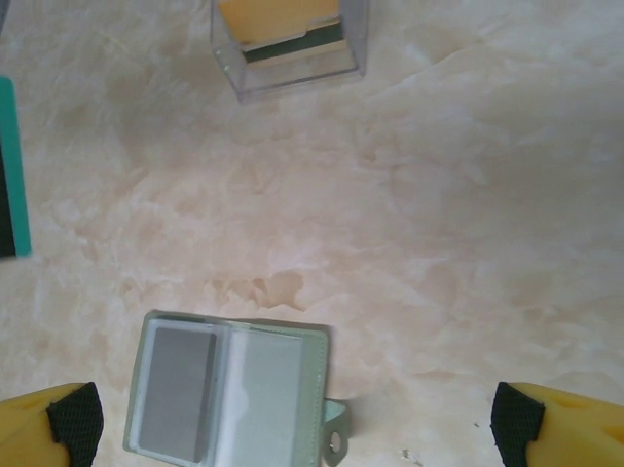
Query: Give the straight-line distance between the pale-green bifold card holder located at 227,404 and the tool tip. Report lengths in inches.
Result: 7.7 inches.
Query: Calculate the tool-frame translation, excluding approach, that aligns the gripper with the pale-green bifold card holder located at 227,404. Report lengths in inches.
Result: Left 1.8 inches, down 5.5 inches.
